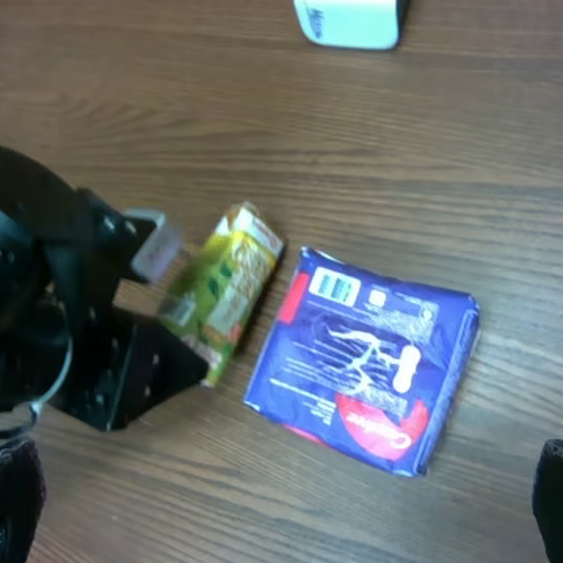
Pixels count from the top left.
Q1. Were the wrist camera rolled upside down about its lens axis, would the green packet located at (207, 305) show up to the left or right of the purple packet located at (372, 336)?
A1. right

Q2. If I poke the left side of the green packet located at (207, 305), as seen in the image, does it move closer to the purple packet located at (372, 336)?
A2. yes

